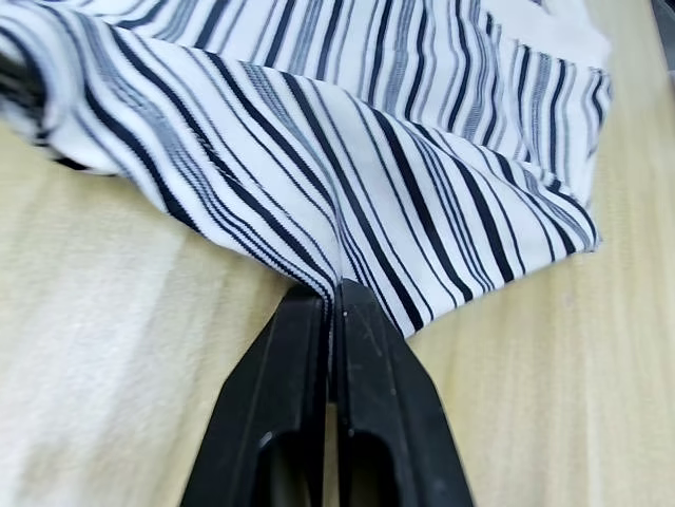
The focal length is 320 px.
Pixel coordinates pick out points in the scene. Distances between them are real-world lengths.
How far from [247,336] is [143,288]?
30mm

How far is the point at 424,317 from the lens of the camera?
107 millimetres

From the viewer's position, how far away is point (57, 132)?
0.079 meters

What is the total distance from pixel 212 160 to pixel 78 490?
87mm

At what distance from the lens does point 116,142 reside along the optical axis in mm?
82

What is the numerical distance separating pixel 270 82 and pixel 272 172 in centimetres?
3.2

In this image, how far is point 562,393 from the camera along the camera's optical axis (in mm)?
127

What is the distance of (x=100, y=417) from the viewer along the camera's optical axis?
0.254 ft

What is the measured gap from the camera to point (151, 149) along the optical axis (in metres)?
0.084

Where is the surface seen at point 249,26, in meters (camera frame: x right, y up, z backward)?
(-0.032, 0.084, -0.110)

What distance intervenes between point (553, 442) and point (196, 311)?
13.3 centimetres

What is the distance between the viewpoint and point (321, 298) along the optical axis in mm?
84

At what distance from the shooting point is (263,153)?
95mm

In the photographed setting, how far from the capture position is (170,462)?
8.0 cm

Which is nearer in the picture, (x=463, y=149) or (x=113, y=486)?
(x=113, y=486)

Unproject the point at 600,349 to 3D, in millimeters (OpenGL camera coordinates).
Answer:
(114, -34, -140)

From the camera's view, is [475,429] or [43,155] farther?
[475,429]

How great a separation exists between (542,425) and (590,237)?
3.24 inches

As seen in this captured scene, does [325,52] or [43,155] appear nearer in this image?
[43,155]

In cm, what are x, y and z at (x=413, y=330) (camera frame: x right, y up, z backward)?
(2.4, -1.9, -10.4)

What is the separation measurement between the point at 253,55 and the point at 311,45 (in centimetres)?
2.4
